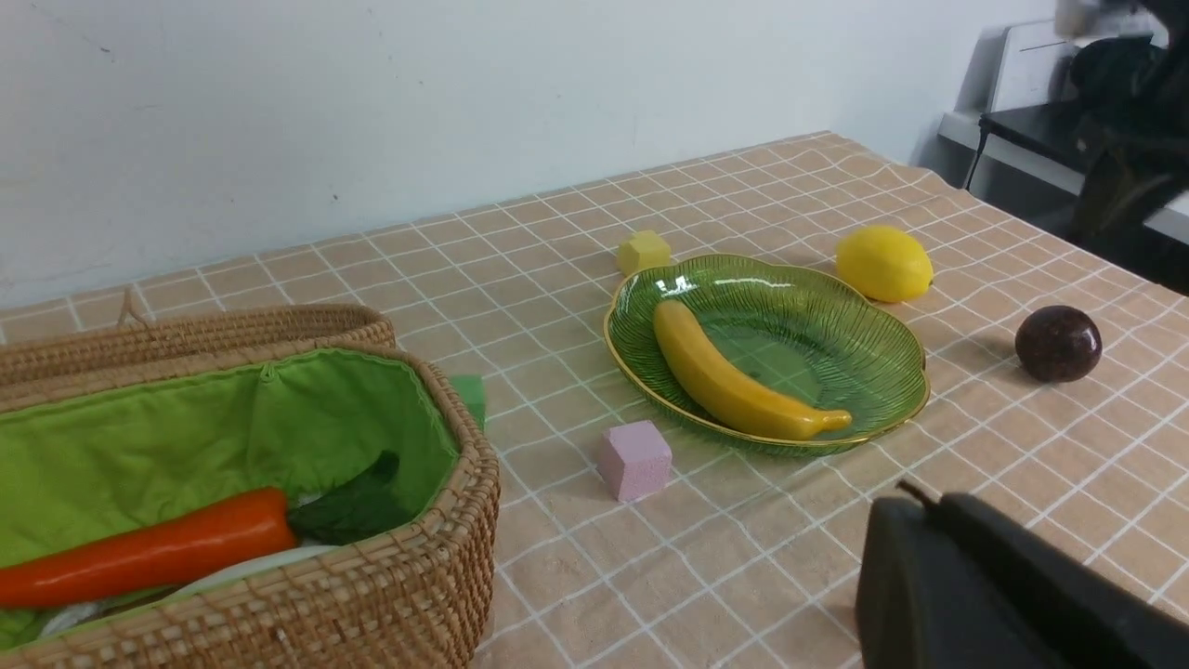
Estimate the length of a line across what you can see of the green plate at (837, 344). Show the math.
True size: about 25.1 cm
Endpoints: (603, 326), (929, 387)
Size in pixels = sqrt((929 - 603)^2 + (387 - 326)^2) = 332 px
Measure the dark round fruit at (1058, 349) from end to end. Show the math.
True size: about 6.3 cm
Endpoints: (1054, 306), (1062, 382)
Size in pixels = sqrt((1062 - 1054)^2 + (382 - 306)^2) = 76 px
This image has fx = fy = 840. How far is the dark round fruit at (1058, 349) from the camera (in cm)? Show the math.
Depth = focal length * true size / size in pixels = 840 * 6.3 / 76 = 69.6 cm
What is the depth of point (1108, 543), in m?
0.567
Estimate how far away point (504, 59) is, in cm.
82.8
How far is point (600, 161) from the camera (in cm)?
97.8
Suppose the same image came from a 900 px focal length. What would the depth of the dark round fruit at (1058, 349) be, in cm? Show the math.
Depth = focal length * true size / size in pixels = 900 * 6.3 / 76 = 74.6 cm
